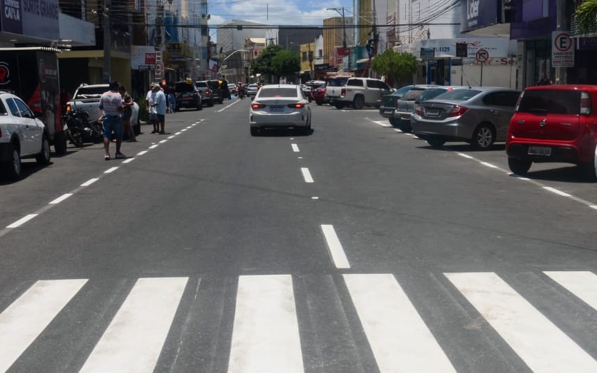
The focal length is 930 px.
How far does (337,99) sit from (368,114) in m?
9.58

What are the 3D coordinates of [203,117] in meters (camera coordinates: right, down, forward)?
(-4.78, -3.47, 47.12)

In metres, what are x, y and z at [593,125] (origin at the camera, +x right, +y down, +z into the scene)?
(5.15, -1.05, 16.62)

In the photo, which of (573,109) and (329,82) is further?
(329,82)

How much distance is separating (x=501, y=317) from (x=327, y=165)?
1255 cm

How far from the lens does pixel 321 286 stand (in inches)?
318

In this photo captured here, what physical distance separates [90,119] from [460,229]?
819 inches

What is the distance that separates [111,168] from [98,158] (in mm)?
3002

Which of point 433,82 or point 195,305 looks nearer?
point 195,305

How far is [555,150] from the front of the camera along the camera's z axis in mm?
16662

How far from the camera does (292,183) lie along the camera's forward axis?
635 inches

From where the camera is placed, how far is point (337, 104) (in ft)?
191

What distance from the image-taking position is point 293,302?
24.5 ft

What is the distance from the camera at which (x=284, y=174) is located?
1768cm

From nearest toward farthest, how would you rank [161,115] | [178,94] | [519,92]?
[519,92] < [161,115] < [178,94]

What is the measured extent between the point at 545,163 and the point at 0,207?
37.6 feet

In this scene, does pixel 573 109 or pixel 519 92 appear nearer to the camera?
pixel 573 109

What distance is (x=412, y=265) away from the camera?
8.98 meters

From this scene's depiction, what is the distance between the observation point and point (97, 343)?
6371mm

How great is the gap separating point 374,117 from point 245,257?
1370 inches

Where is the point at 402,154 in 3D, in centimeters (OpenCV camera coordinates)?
(247, -75, 2250)

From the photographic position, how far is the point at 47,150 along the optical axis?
21.1 metres

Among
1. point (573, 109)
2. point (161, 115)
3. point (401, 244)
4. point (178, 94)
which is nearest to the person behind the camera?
point (401, 244)
